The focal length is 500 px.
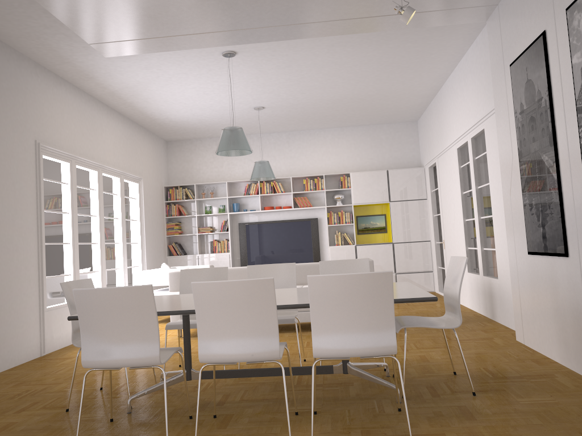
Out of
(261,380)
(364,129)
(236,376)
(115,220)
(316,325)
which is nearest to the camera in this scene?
(316,325)

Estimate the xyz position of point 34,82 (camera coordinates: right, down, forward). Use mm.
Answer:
(-3074, -1500, 6049)

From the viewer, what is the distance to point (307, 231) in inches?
409

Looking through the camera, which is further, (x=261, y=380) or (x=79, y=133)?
(x=79, y=133)

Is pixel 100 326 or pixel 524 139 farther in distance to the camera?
pixel 524 139

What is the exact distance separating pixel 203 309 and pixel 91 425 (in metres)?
1.25

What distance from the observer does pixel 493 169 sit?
19.4 feet

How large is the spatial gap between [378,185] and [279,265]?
564 cm

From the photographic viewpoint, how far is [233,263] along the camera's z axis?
34.4 feet

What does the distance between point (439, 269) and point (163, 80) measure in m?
6.01

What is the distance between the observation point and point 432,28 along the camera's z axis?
19.2ft

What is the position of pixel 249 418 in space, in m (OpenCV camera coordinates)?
(-0.27, 1.37, 3.27)

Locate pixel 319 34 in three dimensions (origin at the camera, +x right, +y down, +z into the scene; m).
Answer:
(0.30, -1.85, 5.39)

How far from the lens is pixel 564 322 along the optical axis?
3.97 m

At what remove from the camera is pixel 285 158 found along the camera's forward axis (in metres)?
10.7

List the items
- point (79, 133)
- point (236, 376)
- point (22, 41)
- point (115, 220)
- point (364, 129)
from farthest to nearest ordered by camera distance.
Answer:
point (364, 129)
point (115, 220)
point (79, 133)
point (22, 41)
point (236, 376)

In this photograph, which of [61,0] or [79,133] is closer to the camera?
[61,0]

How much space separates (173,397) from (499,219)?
408cm

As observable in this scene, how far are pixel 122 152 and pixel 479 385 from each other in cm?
679

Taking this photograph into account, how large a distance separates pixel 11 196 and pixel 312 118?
574 centimetres

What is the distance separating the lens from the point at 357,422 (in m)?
3.07

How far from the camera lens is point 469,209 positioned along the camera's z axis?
7.24m

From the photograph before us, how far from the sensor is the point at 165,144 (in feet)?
35.5
